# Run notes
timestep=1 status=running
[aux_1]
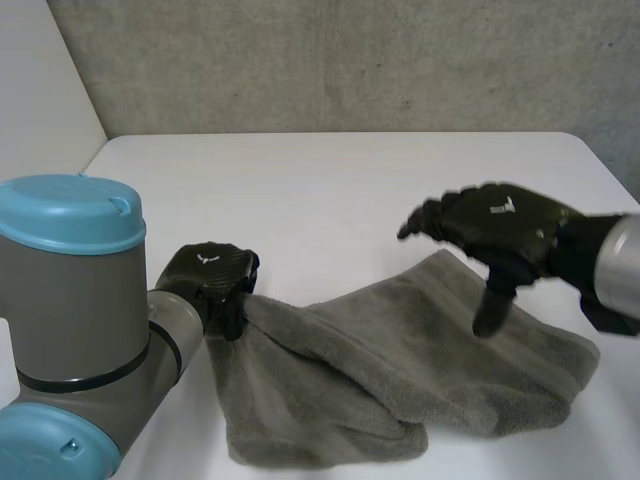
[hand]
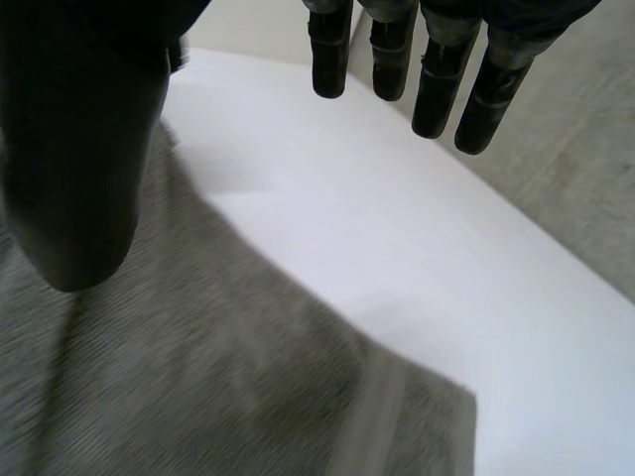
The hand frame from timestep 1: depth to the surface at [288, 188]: 52.3 centimeters
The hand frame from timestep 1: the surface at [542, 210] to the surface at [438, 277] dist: 32.8 centimeters
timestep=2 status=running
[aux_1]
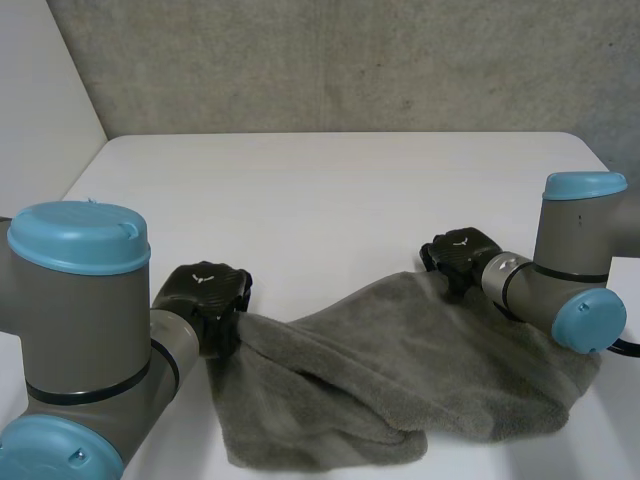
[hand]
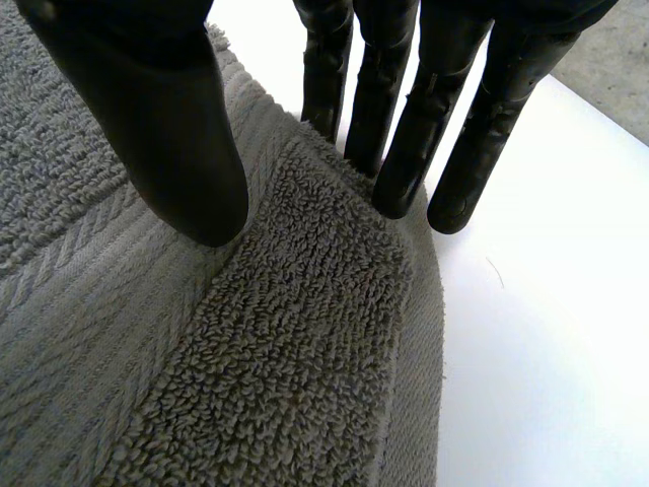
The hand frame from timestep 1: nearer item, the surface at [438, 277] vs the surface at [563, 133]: the surface at [438, 277]
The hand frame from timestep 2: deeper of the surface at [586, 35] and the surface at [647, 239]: the surface at [586, 35]
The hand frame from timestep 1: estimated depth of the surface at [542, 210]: 68.6 centimeters
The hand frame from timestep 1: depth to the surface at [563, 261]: 62.5 centimeters
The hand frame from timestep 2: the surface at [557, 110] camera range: 42.6 centimeters
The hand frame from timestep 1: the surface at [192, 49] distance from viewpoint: 78.1 centimeters
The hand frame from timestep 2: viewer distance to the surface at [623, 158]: 40.8 centimeters
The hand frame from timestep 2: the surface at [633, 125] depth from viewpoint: 46.8 centimeters
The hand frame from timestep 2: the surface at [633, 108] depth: 46.4 centimeters
